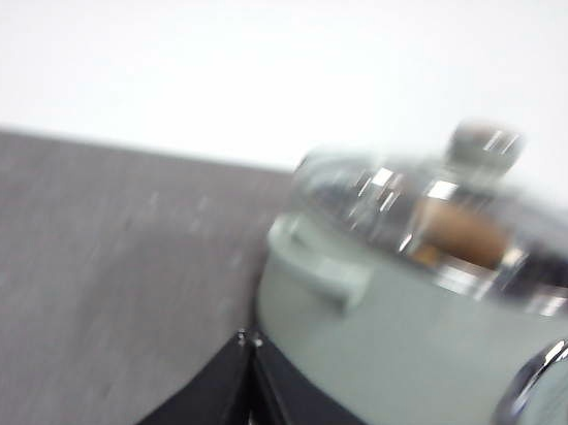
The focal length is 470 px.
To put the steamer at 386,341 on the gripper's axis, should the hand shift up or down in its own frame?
down

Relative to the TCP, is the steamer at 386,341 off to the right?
yes

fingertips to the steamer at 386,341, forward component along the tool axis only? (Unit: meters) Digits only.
0.117

